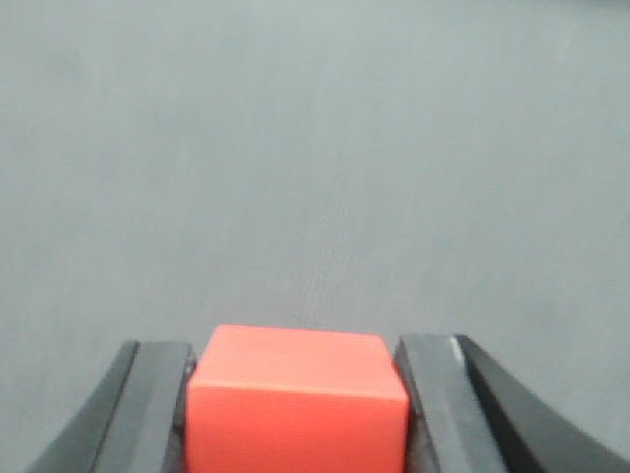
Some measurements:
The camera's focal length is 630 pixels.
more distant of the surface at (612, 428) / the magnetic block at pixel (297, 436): surface at (612, 428)
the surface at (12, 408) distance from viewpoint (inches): 14
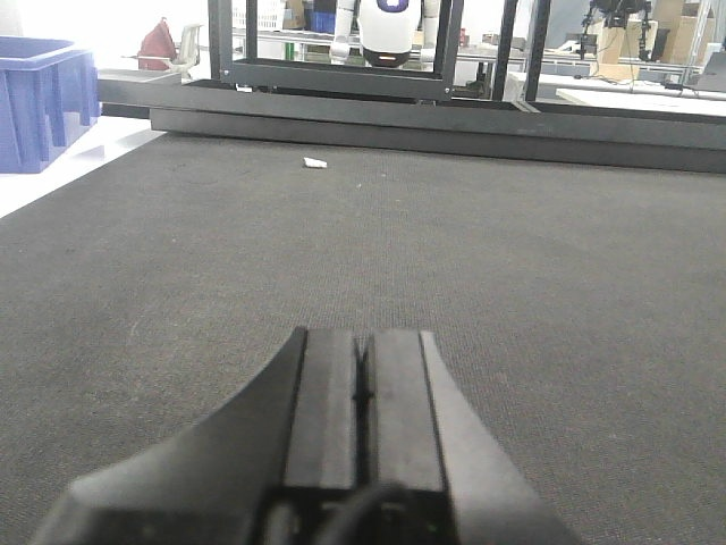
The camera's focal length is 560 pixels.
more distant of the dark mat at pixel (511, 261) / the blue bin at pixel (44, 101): blue bin
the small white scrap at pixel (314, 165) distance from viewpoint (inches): 33
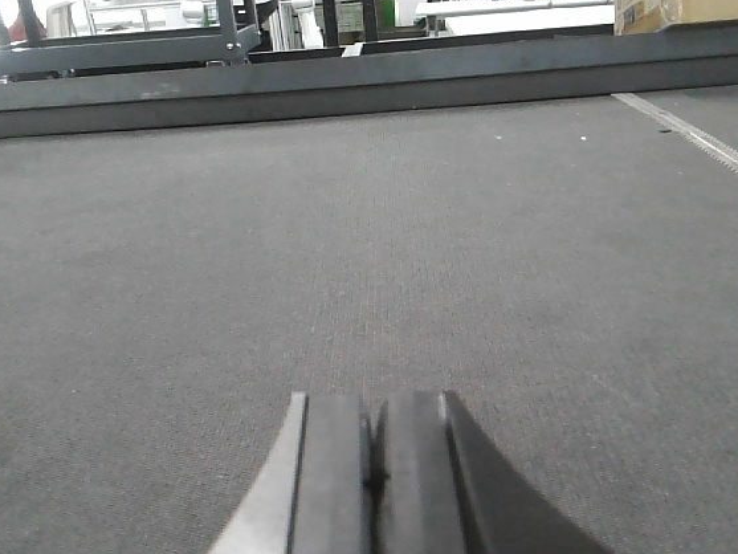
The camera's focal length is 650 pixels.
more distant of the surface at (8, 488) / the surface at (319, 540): surface at (8, 488)
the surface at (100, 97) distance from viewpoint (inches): 37
